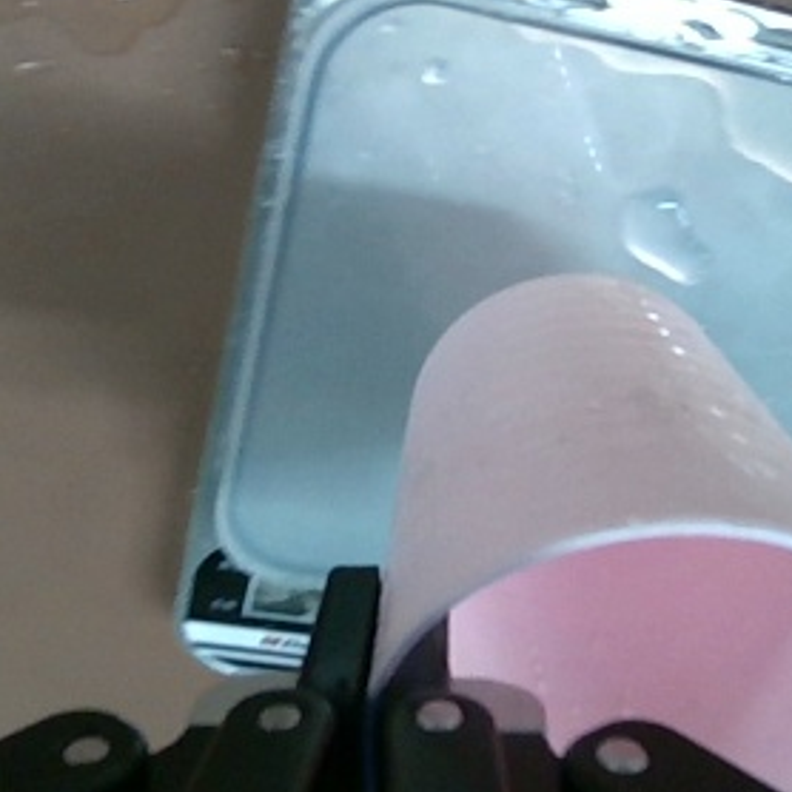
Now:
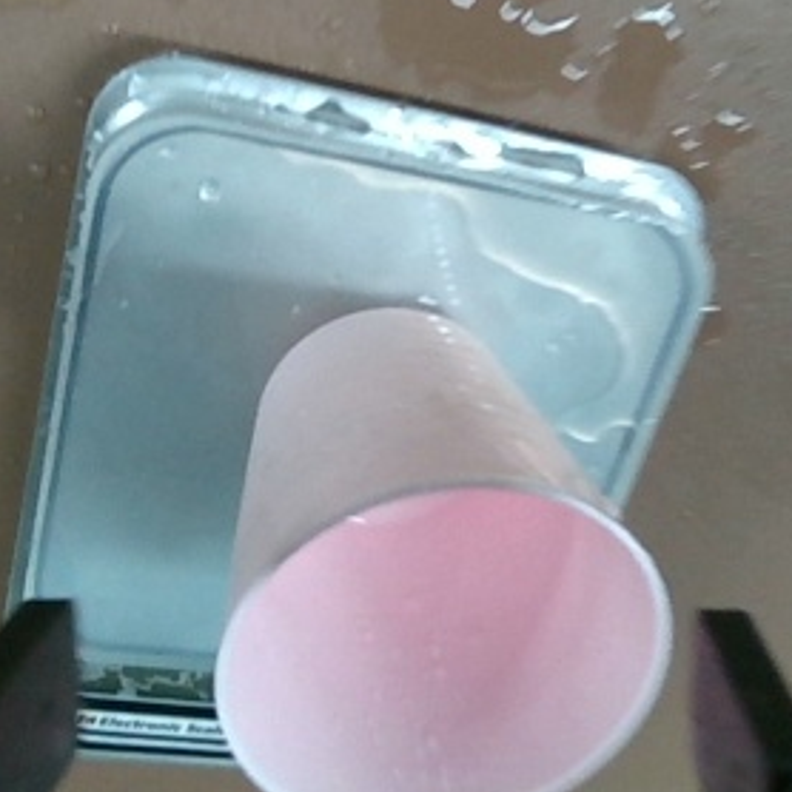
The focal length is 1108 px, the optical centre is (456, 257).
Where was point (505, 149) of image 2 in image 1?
[762, 30]
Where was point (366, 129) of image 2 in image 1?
[605, 5]
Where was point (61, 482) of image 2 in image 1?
[258, 395]
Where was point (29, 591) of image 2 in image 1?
[224, 512]
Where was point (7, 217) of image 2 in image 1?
[197, 107]
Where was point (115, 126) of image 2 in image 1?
[328, 0]
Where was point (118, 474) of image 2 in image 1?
[319, 388]
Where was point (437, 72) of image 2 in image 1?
out of view
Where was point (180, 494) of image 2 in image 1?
[385, 411]
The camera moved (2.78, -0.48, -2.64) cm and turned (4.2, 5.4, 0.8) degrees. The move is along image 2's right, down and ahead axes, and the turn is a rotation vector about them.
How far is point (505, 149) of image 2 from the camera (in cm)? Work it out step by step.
Same point in image 1: (762, 30)
Lens distortion: small
Without the rotation = (762, 30) rotated by (-4.2, -5.4, -0.8) degrees = (647, 114)
Disparity in x = 647 - 505 = 142 px
Pixels from centre = 647 - 456 = 191 px
Depth = (focal length * move right - pixels from centre * move ahead) / disparity = (1108 * 2.78 - 191 * (-2.64)) / 142 = (3080.24 - (-504.24)) / 142 = 3584.48 / 142 = 25.2 cm
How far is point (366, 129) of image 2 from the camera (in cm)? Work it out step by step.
Same point in image 1: (605, 5)
Lens distortion: small
Without the rotation = (605, 5) rotated by (-4.2, -5.4, -0.8) degrees = (495, 90)
Disparity in x = 495 - 366 = 129 px
Pixels from centre = 495 - 456 = 39 px
Depth = (focal length * move right - pixels from centre * move ahead) / disparity = (1108 * 2.78 - 39 * (-2.64)) / 129 = (3080.24 - (-102.96)) / 129 = 3183.2 / 129 = 24.7 cm
